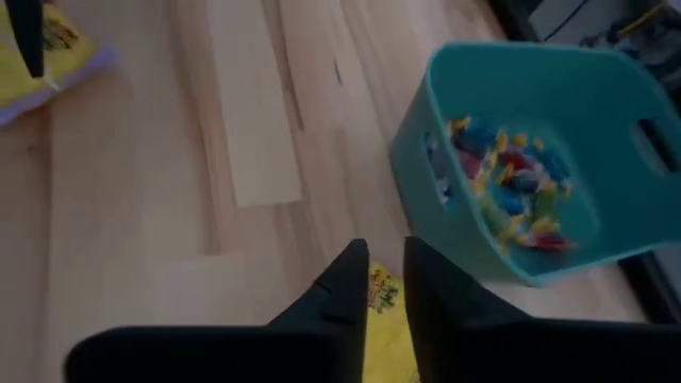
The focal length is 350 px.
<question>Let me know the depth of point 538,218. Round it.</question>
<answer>26 centimeters</answer>
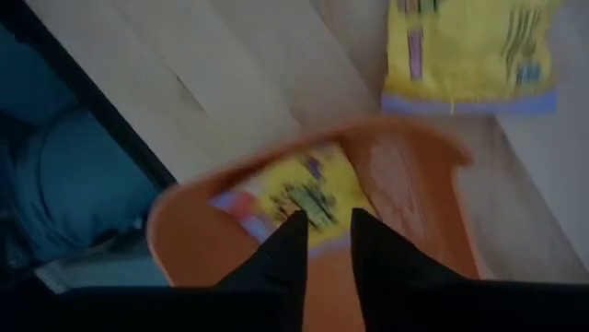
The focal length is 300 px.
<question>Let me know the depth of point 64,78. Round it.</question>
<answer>21 centimeters</answer>
